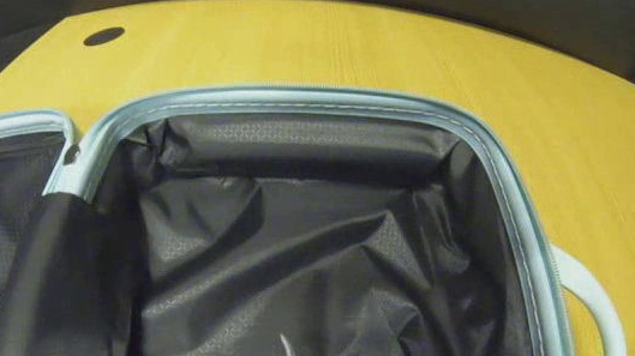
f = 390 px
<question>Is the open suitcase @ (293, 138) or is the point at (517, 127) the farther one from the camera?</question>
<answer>the point at (517, 127)</answer>
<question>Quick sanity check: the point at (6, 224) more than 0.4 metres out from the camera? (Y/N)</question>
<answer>N</answer>
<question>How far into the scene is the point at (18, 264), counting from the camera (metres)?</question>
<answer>0.128 metres</answer>
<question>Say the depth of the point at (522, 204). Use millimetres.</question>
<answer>173 millimetres</answer>
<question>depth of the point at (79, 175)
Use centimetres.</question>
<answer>16.6 centimetres</answer>
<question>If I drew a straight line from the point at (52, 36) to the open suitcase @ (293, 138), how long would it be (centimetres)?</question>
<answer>50.3 centimetres</answer>
